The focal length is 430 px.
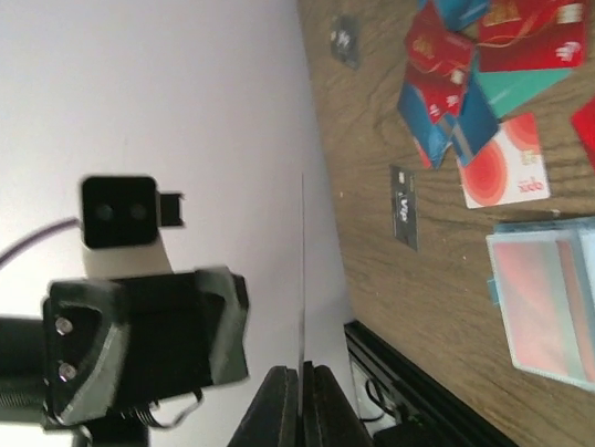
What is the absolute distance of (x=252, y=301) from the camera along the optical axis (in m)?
0.752

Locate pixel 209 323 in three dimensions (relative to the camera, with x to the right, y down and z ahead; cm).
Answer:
(-4.7, 5.4, 22.9)

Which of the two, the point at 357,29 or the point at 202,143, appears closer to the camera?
the point at 357,29

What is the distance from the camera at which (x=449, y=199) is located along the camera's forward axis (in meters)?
0.370

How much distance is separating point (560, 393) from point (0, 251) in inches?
28.93

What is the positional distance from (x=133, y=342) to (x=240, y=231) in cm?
51.8

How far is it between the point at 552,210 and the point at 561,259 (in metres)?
0.033

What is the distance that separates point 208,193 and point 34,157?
26.7 cm

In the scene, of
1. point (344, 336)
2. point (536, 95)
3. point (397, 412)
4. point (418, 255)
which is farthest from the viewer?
point (344, 336)

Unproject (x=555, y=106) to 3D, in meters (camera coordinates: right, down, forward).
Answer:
(0.147, -0.066, 0.247)

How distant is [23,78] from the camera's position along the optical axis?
0.640m

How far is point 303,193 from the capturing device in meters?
0.753

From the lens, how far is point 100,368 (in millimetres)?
170

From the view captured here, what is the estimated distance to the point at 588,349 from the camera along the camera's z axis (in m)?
0.243

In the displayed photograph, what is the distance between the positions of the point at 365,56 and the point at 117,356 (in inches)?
16.12

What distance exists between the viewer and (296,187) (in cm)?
74.9

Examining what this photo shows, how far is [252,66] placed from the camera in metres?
0.716

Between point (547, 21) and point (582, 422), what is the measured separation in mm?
247

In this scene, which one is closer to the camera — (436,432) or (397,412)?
(436,432)

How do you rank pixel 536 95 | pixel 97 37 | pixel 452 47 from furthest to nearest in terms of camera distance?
pixel 97 37
pixel 452 47
pixel 536 95

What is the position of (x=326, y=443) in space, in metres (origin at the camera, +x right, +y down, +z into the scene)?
(0.004, 0.031, 0.061)

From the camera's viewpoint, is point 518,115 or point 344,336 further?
point 344,336

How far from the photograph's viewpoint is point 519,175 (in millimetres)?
284
